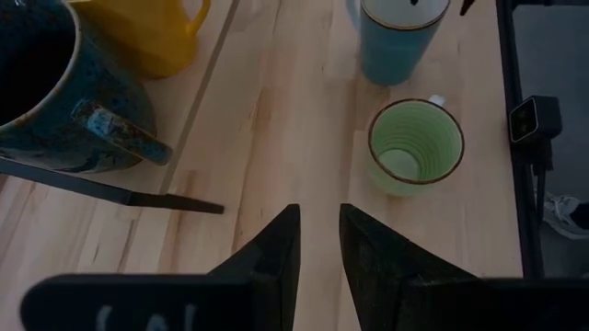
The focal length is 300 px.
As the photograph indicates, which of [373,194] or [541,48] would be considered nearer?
[373,194]

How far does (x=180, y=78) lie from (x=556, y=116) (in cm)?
40.3

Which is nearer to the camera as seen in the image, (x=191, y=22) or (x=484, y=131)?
(x=191, y=22)

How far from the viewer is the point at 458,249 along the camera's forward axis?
13.60 inches

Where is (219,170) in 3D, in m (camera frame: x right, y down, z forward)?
(-0.106, 0.003, 0.408)

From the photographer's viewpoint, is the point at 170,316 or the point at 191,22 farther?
the point at 191,22

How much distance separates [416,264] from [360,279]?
0.024 metres

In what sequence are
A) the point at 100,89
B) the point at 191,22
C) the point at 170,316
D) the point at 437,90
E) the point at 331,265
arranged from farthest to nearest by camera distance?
the point at 437,90, the point at 331,265, the point at 191,22, the point at 100,89, the point at 170,316

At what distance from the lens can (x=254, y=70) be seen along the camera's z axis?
1.488 ft

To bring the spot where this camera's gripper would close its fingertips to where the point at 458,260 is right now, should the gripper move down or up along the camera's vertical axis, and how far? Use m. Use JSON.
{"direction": "down", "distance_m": 0.087}

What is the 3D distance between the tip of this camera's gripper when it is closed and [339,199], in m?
0.273

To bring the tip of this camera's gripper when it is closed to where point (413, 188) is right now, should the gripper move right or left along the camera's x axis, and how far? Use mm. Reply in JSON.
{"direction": "right", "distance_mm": 102}

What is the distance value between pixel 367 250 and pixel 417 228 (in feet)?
1.026

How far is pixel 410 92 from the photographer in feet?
1.364

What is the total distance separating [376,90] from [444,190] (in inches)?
6.46

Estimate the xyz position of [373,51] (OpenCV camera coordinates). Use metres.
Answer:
(0.093, -0.143, 0.361)

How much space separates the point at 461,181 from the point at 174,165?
13.07 inches

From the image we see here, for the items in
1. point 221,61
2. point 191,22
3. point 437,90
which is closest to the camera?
point 191,22

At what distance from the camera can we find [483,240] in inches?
13.61

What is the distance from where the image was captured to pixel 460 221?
35.5 cm

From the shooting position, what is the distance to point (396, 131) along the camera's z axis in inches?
13.09

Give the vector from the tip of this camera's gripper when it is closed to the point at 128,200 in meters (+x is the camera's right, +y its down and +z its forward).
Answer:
(-0.132, 0.004, 0.106)

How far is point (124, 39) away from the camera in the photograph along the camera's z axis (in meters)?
0.232

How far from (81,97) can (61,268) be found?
33.7 centimetres

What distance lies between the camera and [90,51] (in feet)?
0.560

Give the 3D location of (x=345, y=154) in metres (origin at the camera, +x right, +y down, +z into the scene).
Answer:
(0.065, -0.018, 0.397)

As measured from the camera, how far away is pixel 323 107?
0.423 meters
